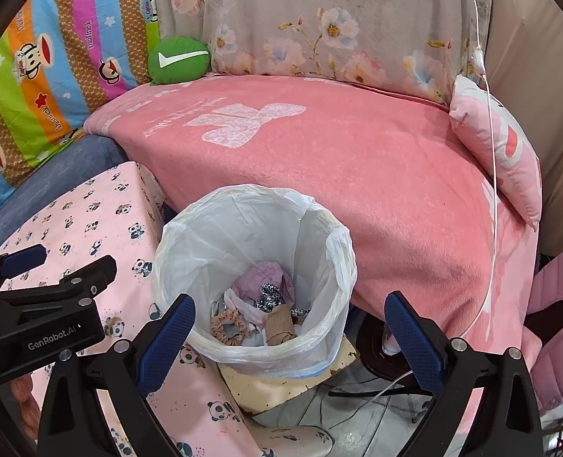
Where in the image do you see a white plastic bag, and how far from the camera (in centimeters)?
(250, 220), 38.4 centimeters

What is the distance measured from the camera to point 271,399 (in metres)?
0.352

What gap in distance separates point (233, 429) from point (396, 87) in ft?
3.189

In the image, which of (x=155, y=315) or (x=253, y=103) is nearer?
(x=155, y=315)

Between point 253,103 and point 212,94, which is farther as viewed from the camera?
point 212,94

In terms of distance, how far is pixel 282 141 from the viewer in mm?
418

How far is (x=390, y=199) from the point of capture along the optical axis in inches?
11.95

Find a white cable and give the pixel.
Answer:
(493, 166)

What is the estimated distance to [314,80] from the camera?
780 mm

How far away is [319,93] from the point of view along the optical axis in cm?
63.6

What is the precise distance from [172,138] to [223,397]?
48.6cm

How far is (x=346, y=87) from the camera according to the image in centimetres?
70.2

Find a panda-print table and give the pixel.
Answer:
[80,220]

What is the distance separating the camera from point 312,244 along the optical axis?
1.142ft

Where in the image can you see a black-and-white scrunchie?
(270, 295)

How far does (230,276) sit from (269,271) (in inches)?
3.03

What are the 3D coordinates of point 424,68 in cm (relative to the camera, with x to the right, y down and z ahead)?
(47.8, -54.8, 54.9)

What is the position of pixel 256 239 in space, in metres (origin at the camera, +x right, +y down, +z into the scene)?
(-0.044, 0.019, 0.413)

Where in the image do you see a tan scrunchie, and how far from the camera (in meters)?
[229,328], 0.383 meters

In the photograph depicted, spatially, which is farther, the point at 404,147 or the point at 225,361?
the point at 404,147

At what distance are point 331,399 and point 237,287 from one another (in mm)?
656

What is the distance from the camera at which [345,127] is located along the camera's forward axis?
46.0 cm
